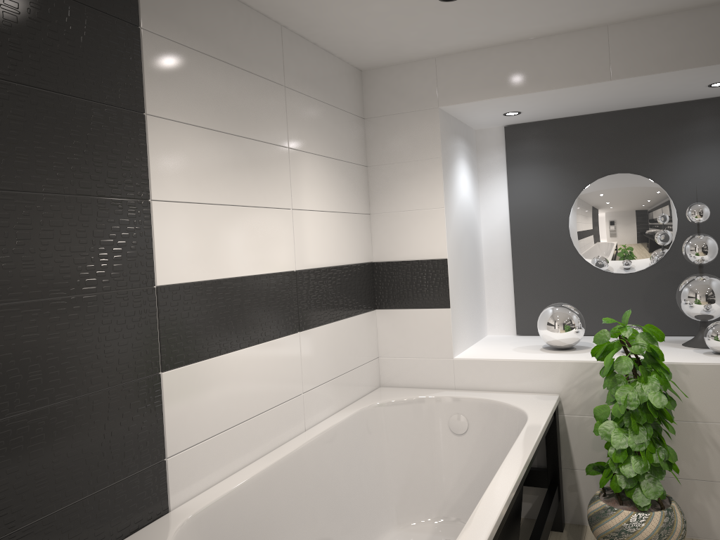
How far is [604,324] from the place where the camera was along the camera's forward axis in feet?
12.8

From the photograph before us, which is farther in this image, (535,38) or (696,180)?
(696,180)

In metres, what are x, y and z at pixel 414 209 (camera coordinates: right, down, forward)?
(0.31, -0.23, 3.54)

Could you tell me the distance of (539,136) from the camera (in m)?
4.04

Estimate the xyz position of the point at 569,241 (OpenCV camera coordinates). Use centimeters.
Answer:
(134, -5, 398)

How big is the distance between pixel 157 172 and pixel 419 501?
2.22 m

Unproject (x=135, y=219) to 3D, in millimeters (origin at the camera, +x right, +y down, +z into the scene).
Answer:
(-703, -93, 1951)

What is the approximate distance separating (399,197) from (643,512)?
196cm

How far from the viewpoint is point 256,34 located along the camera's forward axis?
8.66 ft

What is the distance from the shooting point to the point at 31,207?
1620 mm

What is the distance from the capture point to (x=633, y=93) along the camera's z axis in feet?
11.1

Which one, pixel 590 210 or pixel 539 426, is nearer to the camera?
pixel 539 426

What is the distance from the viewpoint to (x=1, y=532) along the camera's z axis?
1500mm

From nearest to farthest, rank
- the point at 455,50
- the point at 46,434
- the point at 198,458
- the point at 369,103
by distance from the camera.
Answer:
the point at 46,434 → the point at 198,458 → the point at 455,50 → the point at 369,103

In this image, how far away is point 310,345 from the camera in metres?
2.92

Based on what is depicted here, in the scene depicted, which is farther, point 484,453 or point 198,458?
point 484,453

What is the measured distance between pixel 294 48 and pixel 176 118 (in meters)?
0.98

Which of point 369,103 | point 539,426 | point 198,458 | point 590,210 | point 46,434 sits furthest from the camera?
point 590,210

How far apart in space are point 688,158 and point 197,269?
117 inches

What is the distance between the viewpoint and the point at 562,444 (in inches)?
127

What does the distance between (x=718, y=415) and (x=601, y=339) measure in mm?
669

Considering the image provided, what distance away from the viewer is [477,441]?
3.23m

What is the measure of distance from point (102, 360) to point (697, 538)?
2855 millimetres
